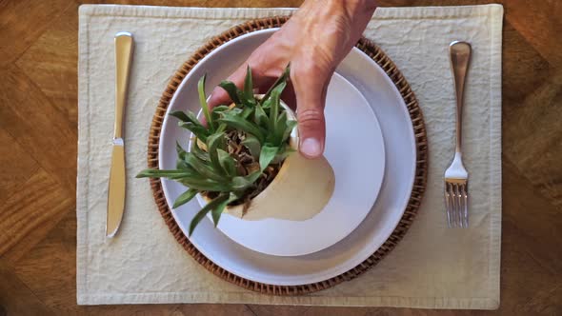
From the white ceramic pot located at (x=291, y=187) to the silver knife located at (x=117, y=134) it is 28.8 cm.
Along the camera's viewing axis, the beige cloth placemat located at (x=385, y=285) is 89.9 cm out.
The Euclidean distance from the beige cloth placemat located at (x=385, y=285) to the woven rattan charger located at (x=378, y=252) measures 6.5 cm.
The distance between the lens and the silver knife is 91.5 cm.
